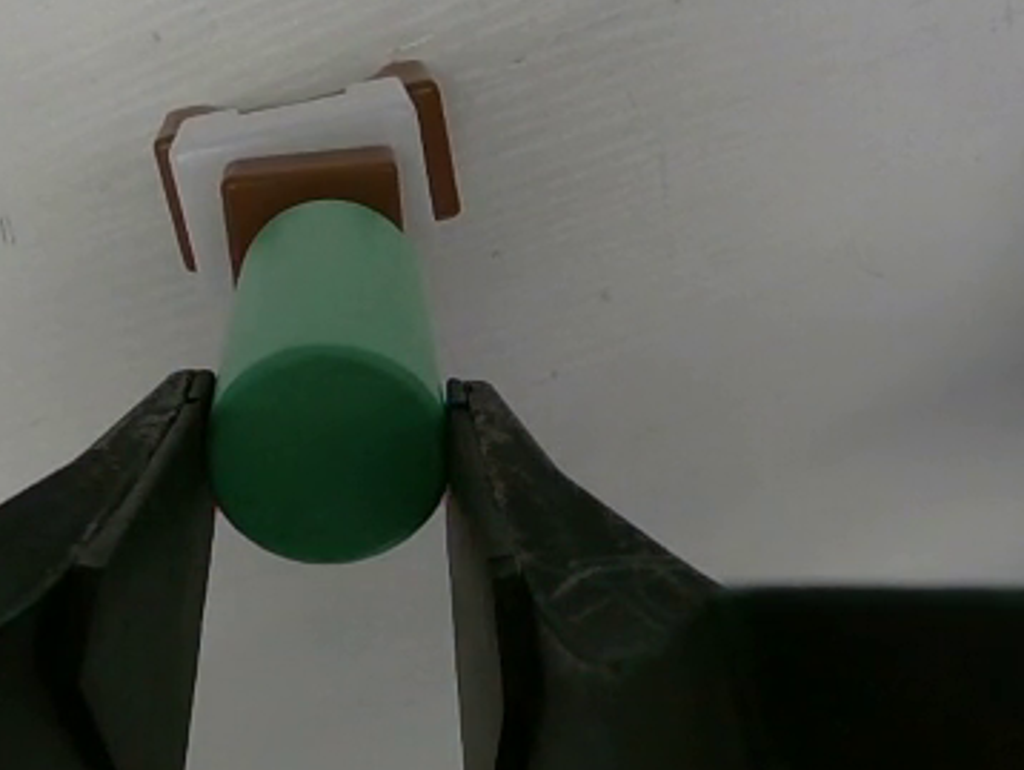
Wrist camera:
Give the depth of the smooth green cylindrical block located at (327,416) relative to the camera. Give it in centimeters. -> Looks like 13.2 cm.
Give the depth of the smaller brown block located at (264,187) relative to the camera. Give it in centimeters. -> Looks like 18.8 cm.
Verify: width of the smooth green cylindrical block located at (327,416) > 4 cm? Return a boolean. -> False
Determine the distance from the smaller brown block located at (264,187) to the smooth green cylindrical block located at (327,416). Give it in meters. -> 0.065 m or so.
